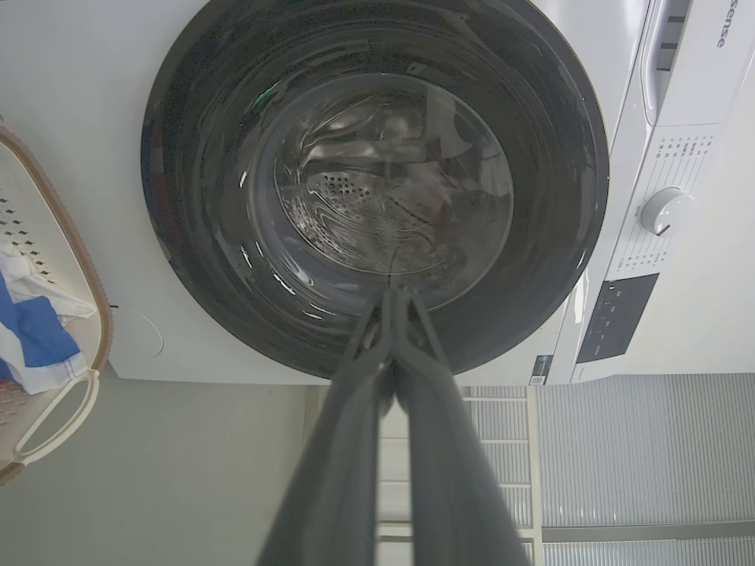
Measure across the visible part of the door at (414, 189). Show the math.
Physical size ~ 48.2 cm
Edges: (143, 189), (606, 189)
Size in the image = 606 - 143 = 463 px
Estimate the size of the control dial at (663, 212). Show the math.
Physical size ~ 5.8 cm
Edges: (652, 232), (678, 188)
Size in the image = sqrt((678 - 652)**2 + (232 - 188)**2) = 51 px
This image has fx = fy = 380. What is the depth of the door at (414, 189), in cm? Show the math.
Distance = focal length * physical size / size in the image = 380 * 48.2 / 463 = 39.6 cm
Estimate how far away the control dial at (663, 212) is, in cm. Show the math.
Distance = focal length * physical size / size in the image = 380 * 5.8 / 51 = 43.2 cm
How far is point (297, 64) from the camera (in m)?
0.350
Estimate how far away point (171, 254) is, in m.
0.436
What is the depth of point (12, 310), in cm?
37.2
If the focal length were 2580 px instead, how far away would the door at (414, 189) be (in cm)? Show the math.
Distance = focal length * physical size / size in the image = 2580 * 48.2 / 463 = 268.6 cm
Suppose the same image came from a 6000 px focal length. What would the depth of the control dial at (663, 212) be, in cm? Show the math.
Distance = focal length * physical size / size in the image = 6000 * 5.8 / 51 = 682.4 cm
